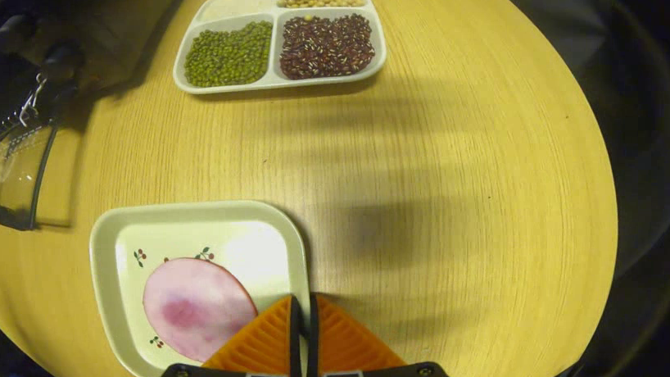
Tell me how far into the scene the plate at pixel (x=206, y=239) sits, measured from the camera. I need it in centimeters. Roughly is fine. 16 centimeters
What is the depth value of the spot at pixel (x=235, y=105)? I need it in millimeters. 185 millimeters
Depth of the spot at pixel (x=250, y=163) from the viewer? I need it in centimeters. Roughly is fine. 18 centimeters
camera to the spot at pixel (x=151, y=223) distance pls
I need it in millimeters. 156 millimeters
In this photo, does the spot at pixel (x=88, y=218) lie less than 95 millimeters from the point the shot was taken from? nope
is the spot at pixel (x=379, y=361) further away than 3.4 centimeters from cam yep
